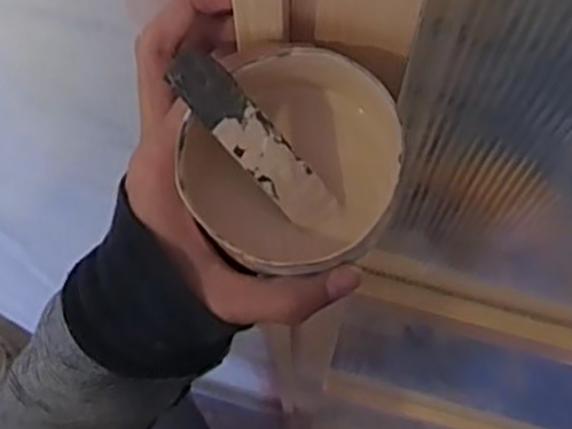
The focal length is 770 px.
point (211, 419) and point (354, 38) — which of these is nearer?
point (354, 38)

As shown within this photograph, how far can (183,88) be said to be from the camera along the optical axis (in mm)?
294

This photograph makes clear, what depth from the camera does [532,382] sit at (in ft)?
3.839

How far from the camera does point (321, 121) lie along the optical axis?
0.328 metres

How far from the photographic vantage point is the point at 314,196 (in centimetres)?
31.1

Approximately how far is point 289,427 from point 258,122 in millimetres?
1782

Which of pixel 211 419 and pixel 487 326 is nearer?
pixel 487 326

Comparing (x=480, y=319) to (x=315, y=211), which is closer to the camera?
(x=315, y=211)

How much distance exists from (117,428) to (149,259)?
0.137 metres

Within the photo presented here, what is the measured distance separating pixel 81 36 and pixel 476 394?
98.3 cm

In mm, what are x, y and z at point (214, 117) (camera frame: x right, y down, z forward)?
(-28, -38, 299)

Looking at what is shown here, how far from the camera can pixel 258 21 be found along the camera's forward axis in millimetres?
304

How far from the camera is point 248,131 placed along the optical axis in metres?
0.302

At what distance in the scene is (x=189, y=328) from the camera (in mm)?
319

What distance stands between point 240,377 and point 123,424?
4.252 ft

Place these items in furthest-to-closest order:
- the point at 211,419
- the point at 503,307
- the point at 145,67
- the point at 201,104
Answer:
the point at 211,419 → the point at 503,307 → the point at 145,67 → the point at 201,104

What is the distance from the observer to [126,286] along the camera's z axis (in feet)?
1.084

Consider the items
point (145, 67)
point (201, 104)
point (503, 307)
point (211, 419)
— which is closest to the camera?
point (201, 104)

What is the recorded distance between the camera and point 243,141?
0.990 ft

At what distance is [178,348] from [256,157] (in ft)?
0.288

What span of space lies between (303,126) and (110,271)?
0.105 m

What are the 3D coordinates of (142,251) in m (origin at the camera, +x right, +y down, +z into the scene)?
(-0.060, 0.016, 0.324)

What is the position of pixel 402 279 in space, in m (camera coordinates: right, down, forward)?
(0.103, 0.057, 0.677)
